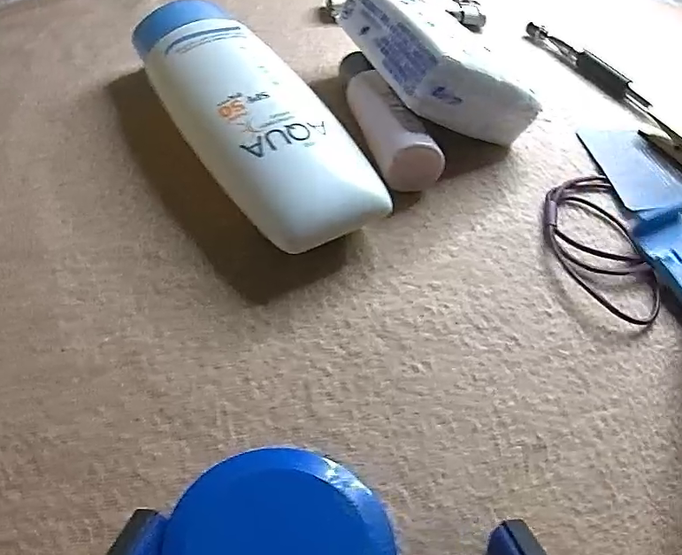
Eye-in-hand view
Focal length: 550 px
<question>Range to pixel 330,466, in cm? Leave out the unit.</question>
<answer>10.8</answer>
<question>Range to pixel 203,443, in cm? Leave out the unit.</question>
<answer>12.6</answer>
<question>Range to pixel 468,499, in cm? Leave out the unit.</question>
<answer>12.1</answer>
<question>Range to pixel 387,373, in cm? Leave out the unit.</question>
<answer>14.0</answer>
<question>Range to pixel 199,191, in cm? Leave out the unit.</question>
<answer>17.8</answer>
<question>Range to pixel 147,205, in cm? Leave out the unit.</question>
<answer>17.3</answer>
